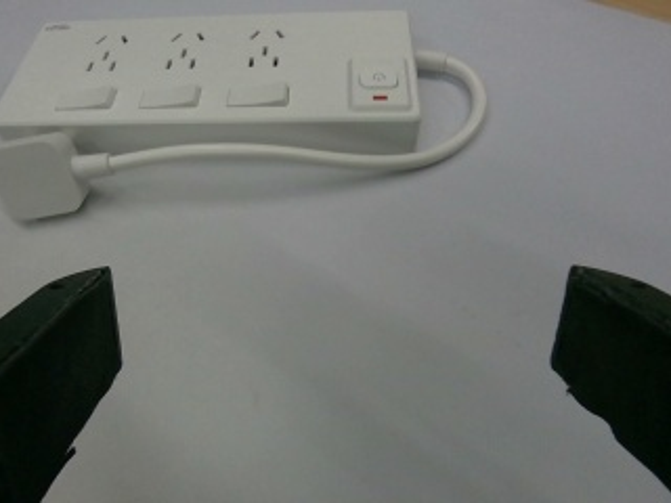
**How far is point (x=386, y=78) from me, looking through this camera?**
0.220 m

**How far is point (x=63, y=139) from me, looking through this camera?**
0.196 m

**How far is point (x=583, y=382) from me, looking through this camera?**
0.089 m

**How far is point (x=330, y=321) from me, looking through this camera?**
0.187 m

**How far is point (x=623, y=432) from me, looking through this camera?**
0.082 m

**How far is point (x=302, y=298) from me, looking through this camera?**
0.192 m

